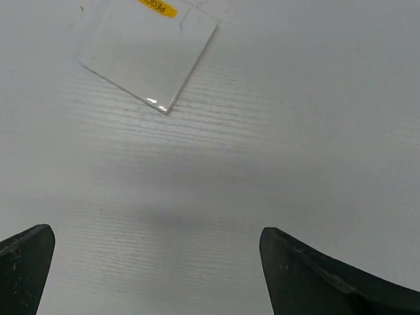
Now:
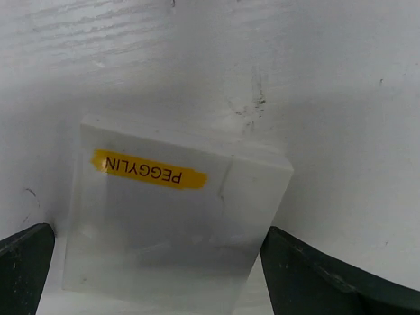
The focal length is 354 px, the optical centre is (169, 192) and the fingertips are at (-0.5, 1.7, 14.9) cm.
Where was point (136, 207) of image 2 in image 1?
[139, 19]
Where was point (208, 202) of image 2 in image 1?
[174, 27]
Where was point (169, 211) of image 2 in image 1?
[154, 27]
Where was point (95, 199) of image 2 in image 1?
[120, 10]
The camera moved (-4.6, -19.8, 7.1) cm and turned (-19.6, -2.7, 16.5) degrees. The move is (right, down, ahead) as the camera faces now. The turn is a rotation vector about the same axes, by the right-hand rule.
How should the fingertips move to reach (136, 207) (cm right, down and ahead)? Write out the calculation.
Same point in image 1: (139, 19)
Lens distortion: small
Without the rotation = (139, 19) rotated by (19.6, 2.7, -16.5) degrees = (69, -146)
Shift in y = -146 − 207 = -353 px
Pixels from centre = -146 − 192 = -338 px
Depth = (focal length × move down − pixels from centre × move ahead) ÷ shift = (354 × (-19.8) − (-338) × 7.1) ÷ (-353) = (-7009.2 − (-2399.8)) ÷ (-353) = -4609.4 ÷ (-353) = 13.1 cm
Right of the camera = (x − centre x) × depth ÷ focal length = (136 − 169) × 13.1 ÷ 354 = -1.2 cm
Down from the camera = (y − centre y) × depth ÷ focal length = (207 − 192) × 13.1 ÷ 354 = 0.6 cm
Offset = (right, down, depth) − fingertips = (-1.2, 0.6, 13.1) − (-0.5, 1.7, 14.9) = (-0.7, -1.1, -1.8) cm
Between the fingers? no
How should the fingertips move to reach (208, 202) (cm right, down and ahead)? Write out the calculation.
Same point in image 1: (174, 27)
Lens distortion: small
Without the rotation = (174, 27) rotated by (19.6, 2.7, -16.5) degrees = (114, -150)
Shift in y = -150 − 202 = -352 px
Pixels from centre = -150 − 192 = -342 px
Depth = (focal length × move down − pixels from centre × move ahead) ÷ shift = (354 × (-19.8) − (-342) × 7.1) ÷ (-352) = (-7009.2 − (-2428.2)) ÷ (-352) = -4581 ÷ (-352) = 13.0 cm
Right of the camera = (x − centre x) × depth ÷ focal length = (208 − 169) × 13.0 ÷ 354 = 1.4 cm
Down from the camera = (y − centre y) × depth ÷ focal length = (202 − 192) × 13.0 ÷ 354 = 0.4 cm
Offset = (right, down, depth) − fingertips = (1.4, 0.4, 13.0) − (-0.5, 1.7, 14.9) = (1.9, -1.3, -1.9) cm
Between the fingers? no
